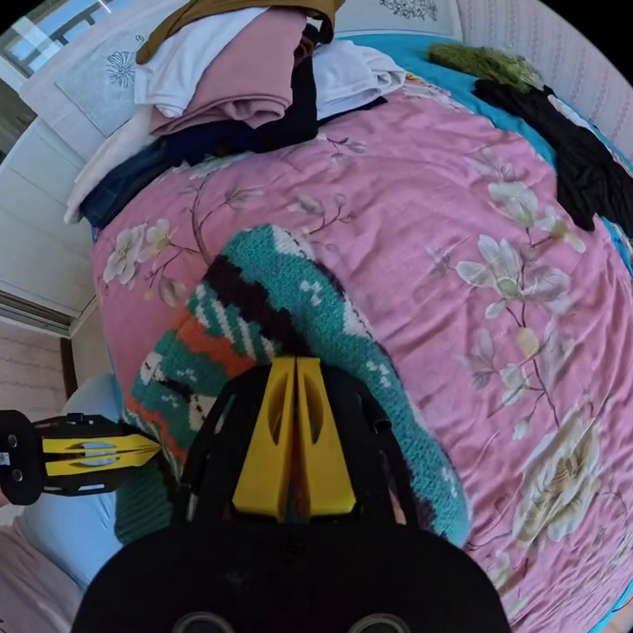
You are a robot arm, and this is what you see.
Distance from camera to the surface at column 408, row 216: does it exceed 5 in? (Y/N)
Y
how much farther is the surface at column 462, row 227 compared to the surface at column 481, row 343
About 1.5 in
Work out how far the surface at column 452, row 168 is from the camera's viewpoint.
About 10.4 in
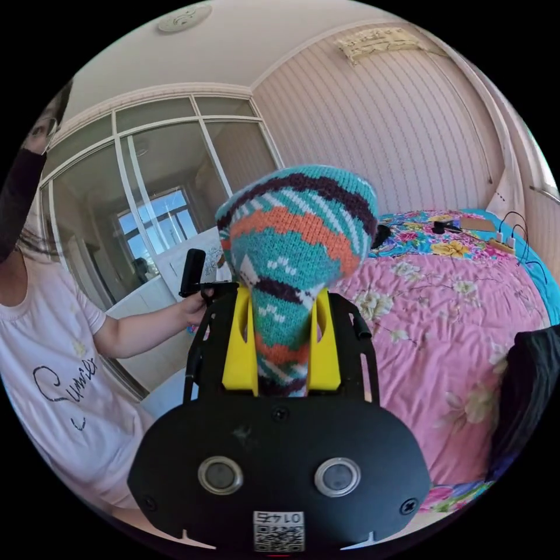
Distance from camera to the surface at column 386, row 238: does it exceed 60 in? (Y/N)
N
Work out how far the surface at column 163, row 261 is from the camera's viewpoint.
About 43.3 in
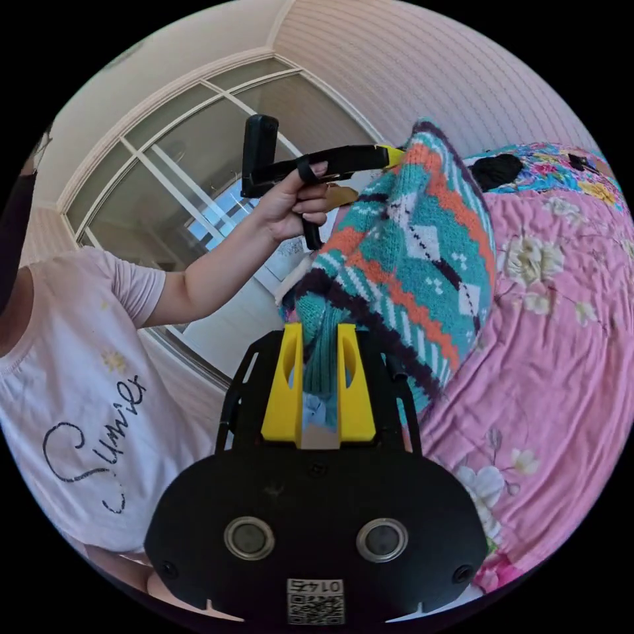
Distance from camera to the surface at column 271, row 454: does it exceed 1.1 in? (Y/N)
Y
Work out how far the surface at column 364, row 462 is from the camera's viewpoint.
About 1.8 in
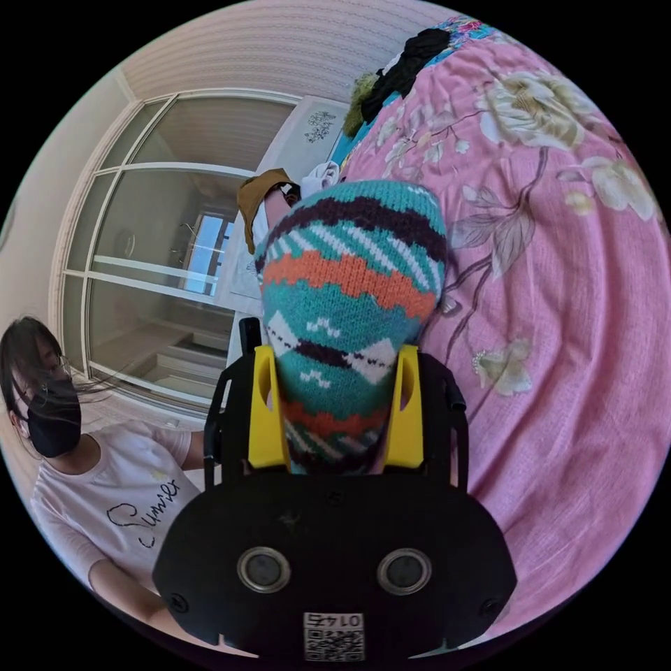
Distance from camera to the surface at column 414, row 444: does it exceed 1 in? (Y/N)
Y
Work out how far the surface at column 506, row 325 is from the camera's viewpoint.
About 3.0 in
